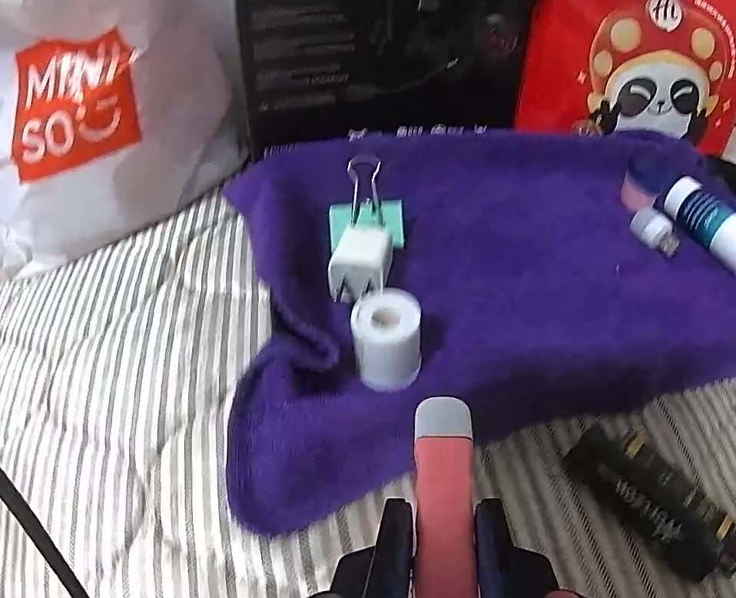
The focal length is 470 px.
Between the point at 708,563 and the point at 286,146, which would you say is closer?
the point at 708,563

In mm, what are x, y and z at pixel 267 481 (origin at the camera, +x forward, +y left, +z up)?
(161, 38, -65)

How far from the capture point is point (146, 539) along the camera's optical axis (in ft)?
0.528

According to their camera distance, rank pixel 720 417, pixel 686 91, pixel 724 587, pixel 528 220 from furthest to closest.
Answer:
pixel 686 91 > pixel 528 220 > pixel 720 417 > pixel 724 587

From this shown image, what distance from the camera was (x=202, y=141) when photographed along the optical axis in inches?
12.31

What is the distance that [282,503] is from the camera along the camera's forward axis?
16.1 centimetres

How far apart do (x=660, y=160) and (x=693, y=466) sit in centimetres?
26.6

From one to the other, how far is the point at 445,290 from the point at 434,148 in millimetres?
120

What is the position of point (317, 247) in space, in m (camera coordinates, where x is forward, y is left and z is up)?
(0.267, 0.029, 0.030)

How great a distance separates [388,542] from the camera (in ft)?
0.304

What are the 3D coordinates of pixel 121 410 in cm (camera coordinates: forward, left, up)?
(20.8, 12.5, -4.9)

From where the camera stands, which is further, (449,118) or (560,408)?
(449,118)

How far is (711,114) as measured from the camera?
1.095ft

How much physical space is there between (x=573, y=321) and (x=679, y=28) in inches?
11.19

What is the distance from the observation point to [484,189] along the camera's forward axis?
31.5 centimetres

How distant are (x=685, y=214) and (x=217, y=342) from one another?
31.6 centimetres

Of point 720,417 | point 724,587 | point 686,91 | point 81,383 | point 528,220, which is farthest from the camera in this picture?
point 686,91

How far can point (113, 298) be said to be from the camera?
26.9cm

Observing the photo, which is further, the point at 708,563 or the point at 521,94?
the point at 521,94

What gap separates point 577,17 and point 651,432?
0.958ft

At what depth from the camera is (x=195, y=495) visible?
175 millimetres

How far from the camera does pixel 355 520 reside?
164mm

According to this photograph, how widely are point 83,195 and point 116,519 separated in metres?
0.199
